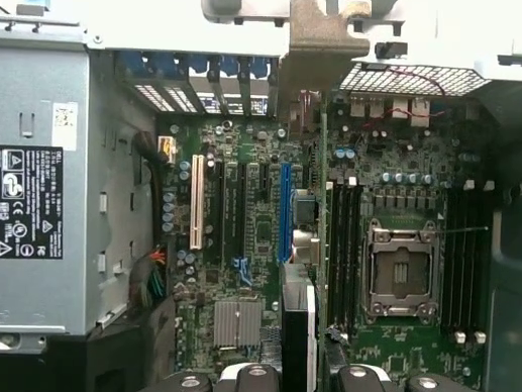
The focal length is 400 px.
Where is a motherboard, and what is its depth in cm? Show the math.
Pixel: (409, 189)
Opposite edges: (164, 239), (488, 247)
Size in the image = sqrt((488 - 164)**2 + (247 - 239)**2) = 324 px
Real size ~ 31.5 cm
Distance = focal length * real size / size in the image = 400 * 31.5 / 324 = 38.9 cm
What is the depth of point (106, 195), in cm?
25.4
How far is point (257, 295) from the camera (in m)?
0.381
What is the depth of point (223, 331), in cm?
37.5
